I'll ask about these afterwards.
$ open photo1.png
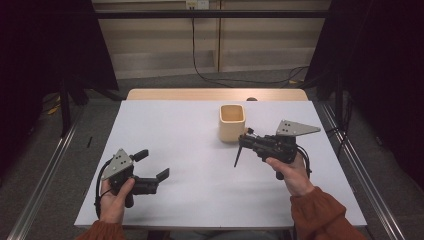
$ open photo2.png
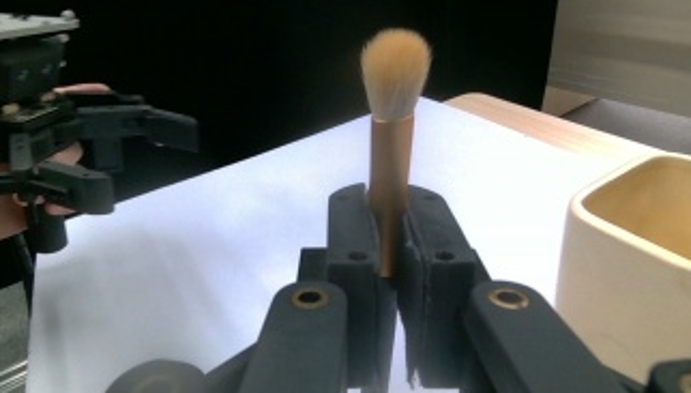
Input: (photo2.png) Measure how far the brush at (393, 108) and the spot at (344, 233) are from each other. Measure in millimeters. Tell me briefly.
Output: Roughly 25 mm in a straight line.
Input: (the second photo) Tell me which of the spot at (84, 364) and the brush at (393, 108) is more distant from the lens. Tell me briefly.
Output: Farther: the spot at (84, 364)
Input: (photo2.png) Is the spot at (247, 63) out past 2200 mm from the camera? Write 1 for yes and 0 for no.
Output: 0
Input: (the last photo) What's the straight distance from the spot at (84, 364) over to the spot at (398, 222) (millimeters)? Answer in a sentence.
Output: The distance is about 315 mm.
